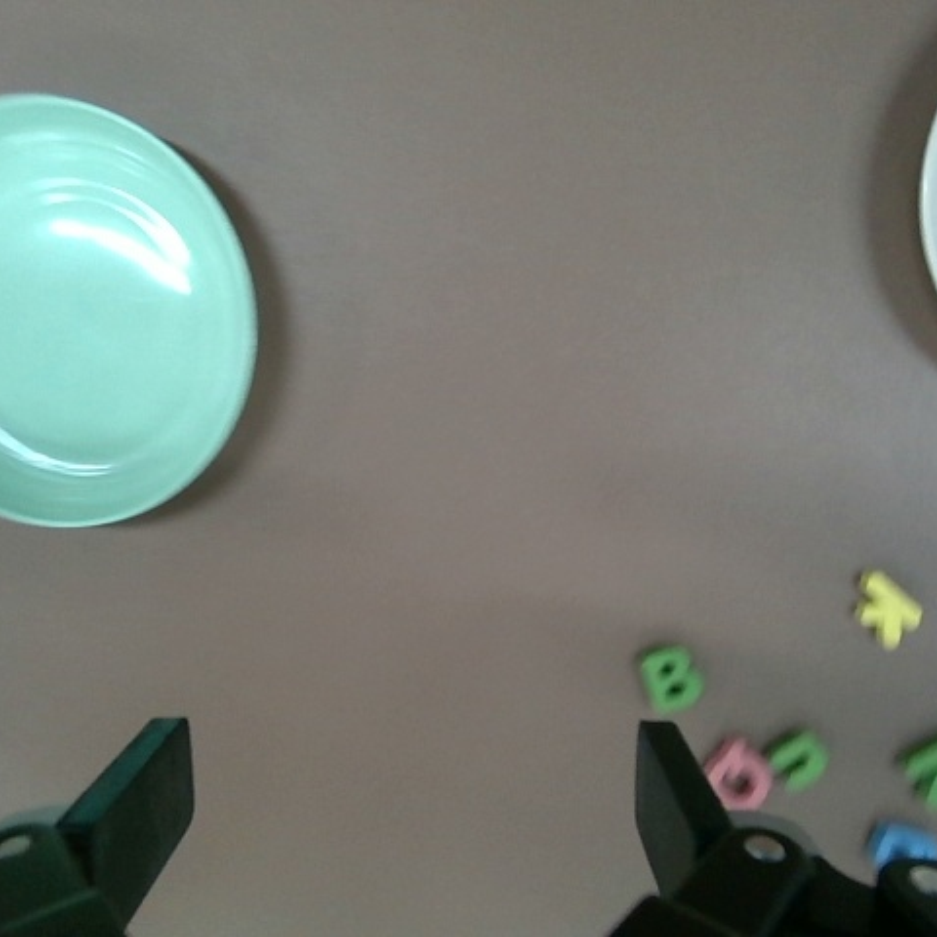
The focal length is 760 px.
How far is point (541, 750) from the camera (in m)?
0.401
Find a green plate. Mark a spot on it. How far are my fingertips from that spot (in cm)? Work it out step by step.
Where the fingertips would meet: pixel (413, 762), depth ≈ 16.4 cm
Green plate: pixel (49, 301), depth ≈ 37.4 cm
Ahead = object depth - fingertip depth = 37.4 - 16.4 = 21.0 cm
Right of the fingertips ≈ -19.4 cm
Down from the fingertips ≈ -15.0 cm
Total distance = sqrt(ahead^2 + right^2 + down^2) = sqrt(21.0^2 + (-19.4)^2 + (-15.0)^2) = 32.3 cm
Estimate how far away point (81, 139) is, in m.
0.352
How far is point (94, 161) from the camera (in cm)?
35.7
